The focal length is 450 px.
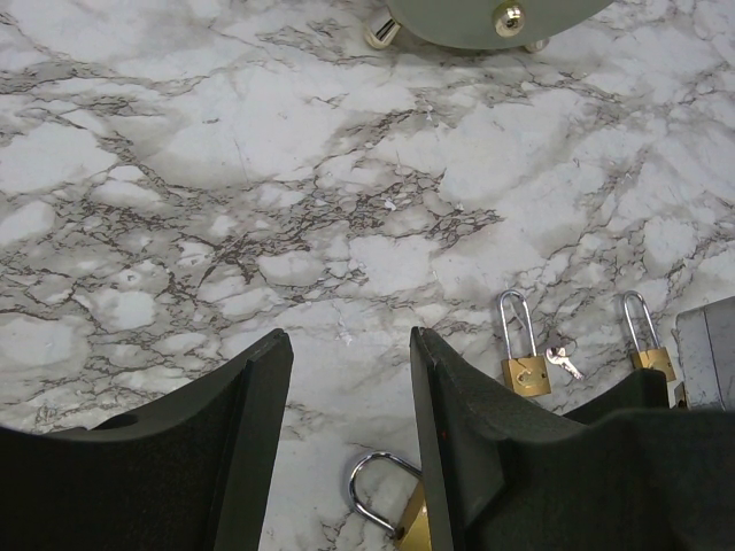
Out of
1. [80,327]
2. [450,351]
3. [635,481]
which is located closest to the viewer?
[635,481]

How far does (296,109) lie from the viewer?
0.31 metres

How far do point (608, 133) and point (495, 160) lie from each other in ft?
0.45

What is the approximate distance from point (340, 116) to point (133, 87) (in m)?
0.13

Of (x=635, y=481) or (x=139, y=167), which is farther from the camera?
(x=139, y=167)

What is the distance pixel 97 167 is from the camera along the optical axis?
25.6 cm

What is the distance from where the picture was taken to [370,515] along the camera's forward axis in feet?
0.81

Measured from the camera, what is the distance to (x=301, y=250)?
0.922ft

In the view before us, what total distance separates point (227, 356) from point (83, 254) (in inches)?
3.73

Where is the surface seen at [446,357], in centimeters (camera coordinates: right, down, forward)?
(1.8, 1.9, 11.2)

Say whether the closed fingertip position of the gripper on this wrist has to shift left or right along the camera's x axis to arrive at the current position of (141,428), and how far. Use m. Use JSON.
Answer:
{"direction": "left", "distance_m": 0.028}

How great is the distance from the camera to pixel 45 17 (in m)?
0.27

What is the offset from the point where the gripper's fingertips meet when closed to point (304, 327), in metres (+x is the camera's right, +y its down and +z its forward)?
(-0.033, 0.009, 0.119)

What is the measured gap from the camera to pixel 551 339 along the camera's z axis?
32.3 cm

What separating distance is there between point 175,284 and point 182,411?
190 mm

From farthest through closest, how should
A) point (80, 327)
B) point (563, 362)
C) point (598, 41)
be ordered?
point (598, 41), point (563, 362), point (80, 327)

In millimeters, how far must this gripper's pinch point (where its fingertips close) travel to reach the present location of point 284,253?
141

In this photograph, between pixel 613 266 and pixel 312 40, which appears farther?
pixel 613 266

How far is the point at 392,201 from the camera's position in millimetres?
313

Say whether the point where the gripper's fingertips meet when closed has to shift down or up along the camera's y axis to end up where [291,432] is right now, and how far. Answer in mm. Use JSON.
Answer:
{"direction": "down", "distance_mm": 65}

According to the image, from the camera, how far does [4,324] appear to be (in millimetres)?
220

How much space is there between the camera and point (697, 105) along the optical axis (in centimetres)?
46.7

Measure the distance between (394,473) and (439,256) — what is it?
0.14 m

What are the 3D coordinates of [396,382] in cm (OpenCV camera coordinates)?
(1.5, 6.2, 27.7)

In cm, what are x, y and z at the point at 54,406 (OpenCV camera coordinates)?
(-15.5, 6.1, 21.8)

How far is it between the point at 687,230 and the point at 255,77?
391 millimetres

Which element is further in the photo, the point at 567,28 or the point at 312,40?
the point at 567,28
